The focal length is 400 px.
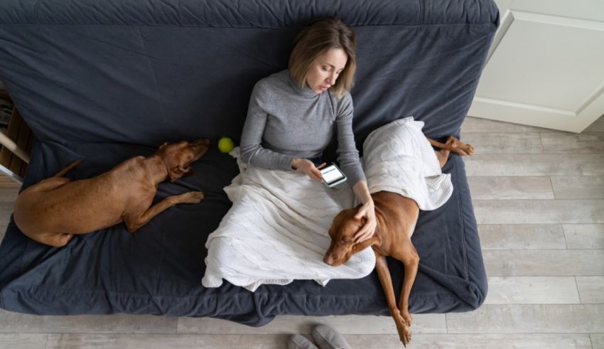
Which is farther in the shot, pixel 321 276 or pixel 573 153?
pixel 573 153

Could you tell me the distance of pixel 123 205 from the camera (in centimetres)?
175

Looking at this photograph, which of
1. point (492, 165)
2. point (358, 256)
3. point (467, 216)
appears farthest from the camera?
point (492, 165)

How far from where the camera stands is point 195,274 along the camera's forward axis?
1710 mm

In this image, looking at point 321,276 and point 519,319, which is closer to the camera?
point 321,276

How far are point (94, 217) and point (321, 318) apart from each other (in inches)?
46.6

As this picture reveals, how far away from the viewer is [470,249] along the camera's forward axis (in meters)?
1.77

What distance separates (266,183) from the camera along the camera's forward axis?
1.75 meters

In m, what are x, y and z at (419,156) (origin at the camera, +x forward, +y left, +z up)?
(1.81, -0.53, 0.08)

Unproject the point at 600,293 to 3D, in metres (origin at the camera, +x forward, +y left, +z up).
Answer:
(2.13, -1.57, -0.63)

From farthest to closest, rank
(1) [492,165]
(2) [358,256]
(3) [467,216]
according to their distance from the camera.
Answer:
1. (1) [492,165]
2. (3) [467,216]
3. (2) [358,256]

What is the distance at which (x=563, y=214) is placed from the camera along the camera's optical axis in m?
2.33

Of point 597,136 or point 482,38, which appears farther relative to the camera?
point 597,136

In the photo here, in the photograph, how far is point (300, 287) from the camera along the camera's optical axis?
170 centimetres

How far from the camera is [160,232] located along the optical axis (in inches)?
71.2

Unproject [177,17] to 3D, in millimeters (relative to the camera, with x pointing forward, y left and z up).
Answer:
(1534, 473, 596)

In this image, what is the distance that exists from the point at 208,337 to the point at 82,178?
3.26 ft

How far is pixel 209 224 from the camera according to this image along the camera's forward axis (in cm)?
183

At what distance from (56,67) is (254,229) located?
108cm

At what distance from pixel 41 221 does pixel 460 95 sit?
6.10ft

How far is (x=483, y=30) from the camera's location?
1560 millimetres

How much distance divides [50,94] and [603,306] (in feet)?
9.49

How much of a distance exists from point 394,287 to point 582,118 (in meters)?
1.69
